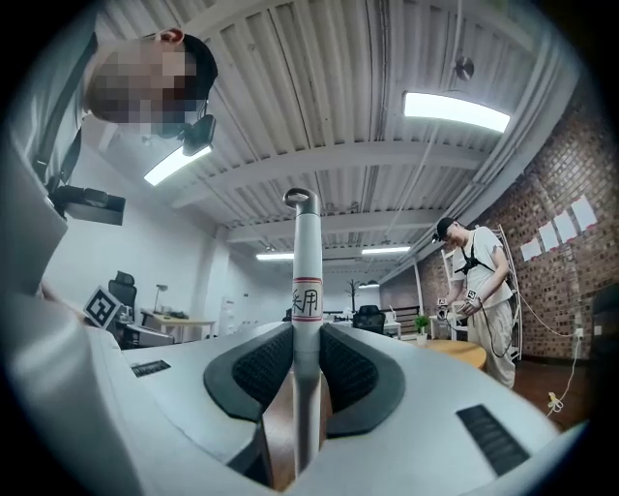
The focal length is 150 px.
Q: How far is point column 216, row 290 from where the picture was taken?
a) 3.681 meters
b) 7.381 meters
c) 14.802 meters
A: a
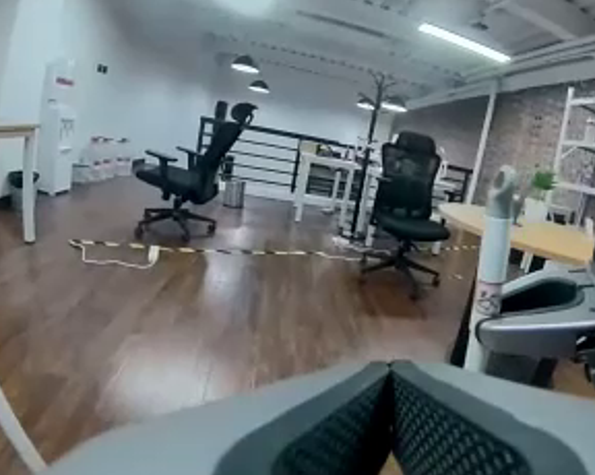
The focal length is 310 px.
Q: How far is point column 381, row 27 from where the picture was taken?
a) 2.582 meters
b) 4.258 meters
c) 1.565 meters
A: b
